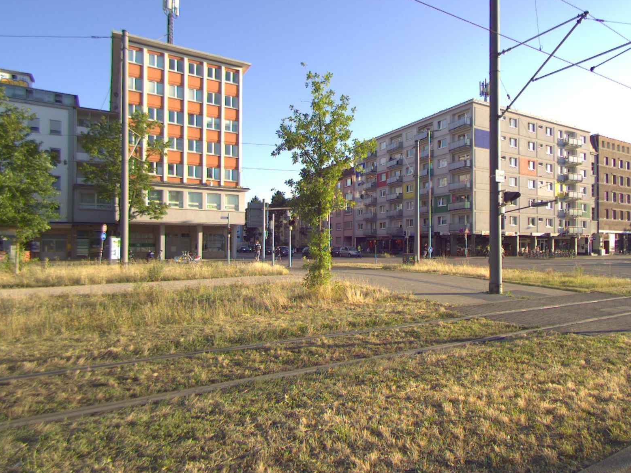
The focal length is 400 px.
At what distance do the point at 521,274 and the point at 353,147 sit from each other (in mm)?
9305

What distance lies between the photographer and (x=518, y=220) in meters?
58.5

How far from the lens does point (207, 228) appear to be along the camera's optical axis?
174ft

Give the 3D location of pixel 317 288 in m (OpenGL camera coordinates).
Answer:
(0.06, -1.25, -9.95)

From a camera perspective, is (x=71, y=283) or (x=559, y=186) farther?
(x=559, y=186)

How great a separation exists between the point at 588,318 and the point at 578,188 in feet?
234

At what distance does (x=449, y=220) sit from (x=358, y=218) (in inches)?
957

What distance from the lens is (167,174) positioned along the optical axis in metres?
44.7

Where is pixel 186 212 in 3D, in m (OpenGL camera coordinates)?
(-14.28, 2.55, -45.20)

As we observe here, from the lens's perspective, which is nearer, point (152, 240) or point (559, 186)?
point (152, 240)

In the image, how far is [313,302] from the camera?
370 inches

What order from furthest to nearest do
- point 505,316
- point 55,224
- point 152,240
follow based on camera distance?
point 152,240
point 55,224
point 505,316

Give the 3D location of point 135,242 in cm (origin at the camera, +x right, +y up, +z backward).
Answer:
(-2158, -73, -4912)

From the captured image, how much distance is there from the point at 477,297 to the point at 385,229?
6054 centimetres

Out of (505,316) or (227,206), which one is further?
(227,206)

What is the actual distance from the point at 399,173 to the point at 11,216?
5838 cm

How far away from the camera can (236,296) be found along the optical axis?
31.2 feet

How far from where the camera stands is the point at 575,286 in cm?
1249

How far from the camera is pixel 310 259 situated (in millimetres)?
10388

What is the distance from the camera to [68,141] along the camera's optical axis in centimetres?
4604

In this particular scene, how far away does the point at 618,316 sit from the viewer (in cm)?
774

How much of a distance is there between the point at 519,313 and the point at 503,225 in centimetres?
5411

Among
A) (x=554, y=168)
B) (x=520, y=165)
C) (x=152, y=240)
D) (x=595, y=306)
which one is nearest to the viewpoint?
(x=595, y=306)
